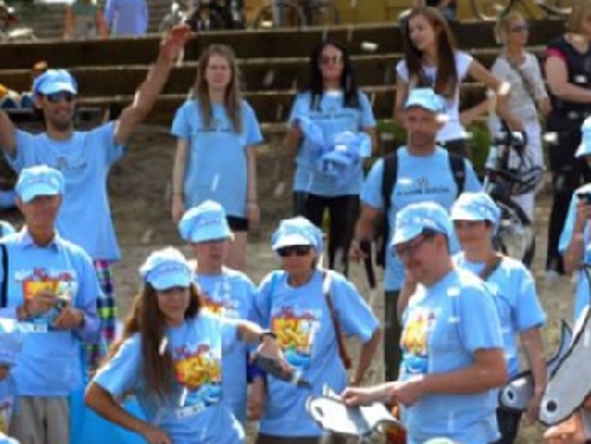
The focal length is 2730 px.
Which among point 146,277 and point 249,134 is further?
point 249,134

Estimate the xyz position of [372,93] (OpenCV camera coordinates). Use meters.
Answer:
(0.69, -1.16, 24.57)

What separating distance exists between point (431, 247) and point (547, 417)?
0.91 meters

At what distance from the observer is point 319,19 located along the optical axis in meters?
29.6

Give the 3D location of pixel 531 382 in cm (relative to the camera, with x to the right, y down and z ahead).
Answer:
(105, 72, 1214)

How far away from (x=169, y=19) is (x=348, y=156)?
59.0ft

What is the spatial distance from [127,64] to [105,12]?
16.6 ft

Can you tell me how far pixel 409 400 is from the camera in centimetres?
1137

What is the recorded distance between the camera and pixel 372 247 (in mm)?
15059

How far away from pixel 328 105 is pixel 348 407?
4135 mm

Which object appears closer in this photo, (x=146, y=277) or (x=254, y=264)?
(x=146, y=277)

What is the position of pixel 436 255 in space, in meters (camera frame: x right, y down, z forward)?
(0.59, 0.14, 11.33)

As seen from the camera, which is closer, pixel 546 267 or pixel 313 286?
pixel 313 286

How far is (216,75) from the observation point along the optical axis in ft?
49.1

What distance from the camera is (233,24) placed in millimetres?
30789

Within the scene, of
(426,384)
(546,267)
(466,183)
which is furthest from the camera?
(546,267)

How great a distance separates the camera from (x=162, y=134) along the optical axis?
23384mm

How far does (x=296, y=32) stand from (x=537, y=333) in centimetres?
1557

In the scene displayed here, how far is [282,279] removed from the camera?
40.7 feet

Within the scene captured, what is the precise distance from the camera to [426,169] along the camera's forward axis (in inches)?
543

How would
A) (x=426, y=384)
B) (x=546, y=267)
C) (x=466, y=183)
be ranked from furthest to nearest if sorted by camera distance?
(x=546, y=267)
(x=466, y=183)
(x=426, y=384)

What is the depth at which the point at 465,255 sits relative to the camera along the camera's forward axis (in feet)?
39.6

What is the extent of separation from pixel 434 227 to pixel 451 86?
428cm
